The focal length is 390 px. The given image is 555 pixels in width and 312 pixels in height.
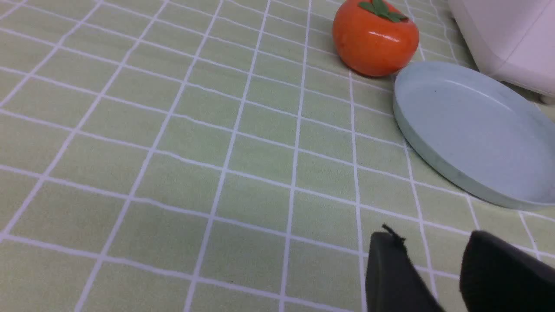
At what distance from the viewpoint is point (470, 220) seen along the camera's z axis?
296 millimetres

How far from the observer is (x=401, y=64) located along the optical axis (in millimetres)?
375

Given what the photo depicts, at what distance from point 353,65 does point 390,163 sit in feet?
0.386

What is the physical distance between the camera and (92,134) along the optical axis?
242 mm

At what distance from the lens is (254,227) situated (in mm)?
232

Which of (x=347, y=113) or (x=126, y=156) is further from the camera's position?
(x=347, y=113)

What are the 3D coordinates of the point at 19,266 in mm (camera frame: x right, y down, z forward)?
(-119, 48, 179)

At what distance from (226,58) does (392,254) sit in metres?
0.278

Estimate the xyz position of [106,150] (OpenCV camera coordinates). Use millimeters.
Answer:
(-105, -6, 238)

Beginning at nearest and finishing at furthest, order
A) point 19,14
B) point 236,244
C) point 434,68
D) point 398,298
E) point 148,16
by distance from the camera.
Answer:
point 398,298, point 236,244, point 19,14, point 148,16, point 434,68

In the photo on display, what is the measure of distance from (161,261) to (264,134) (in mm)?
124

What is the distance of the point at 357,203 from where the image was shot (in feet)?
0.891

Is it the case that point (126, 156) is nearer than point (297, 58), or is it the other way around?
point (126, 156)

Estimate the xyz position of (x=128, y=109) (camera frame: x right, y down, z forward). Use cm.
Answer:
(-10.2, -3.5, 26.6)

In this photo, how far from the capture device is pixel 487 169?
0.343 meters

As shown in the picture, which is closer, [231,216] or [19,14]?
[231,216]

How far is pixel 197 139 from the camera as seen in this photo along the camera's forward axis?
267mm

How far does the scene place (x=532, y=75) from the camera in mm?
426

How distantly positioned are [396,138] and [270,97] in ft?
0.376

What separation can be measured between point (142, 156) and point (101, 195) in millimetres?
37

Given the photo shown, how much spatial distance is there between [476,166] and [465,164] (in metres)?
0.012

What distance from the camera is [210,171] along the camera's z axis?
0.822ft

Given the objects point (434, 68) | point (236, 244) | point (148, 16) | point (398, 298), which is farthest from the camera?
point (434, 68)
